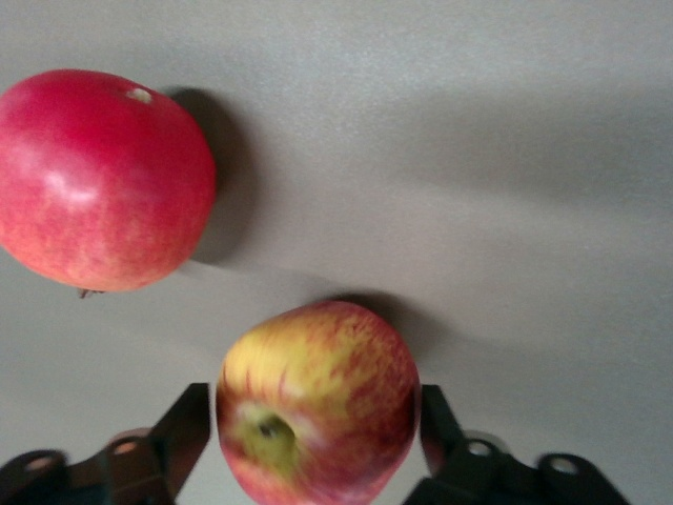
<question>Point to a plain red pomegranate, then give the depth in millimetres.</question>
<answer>(100, 179), 120 mm</answer>
